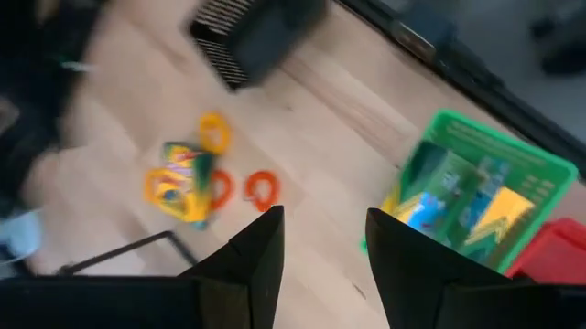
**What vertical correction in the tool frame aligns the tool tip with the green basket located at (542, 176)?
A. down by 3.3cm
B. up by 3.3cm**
A

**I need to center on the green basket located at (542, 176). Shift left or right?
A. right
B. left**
A

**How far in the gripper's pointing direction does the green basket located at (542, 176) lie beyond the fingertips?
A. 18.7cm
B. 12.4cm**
B

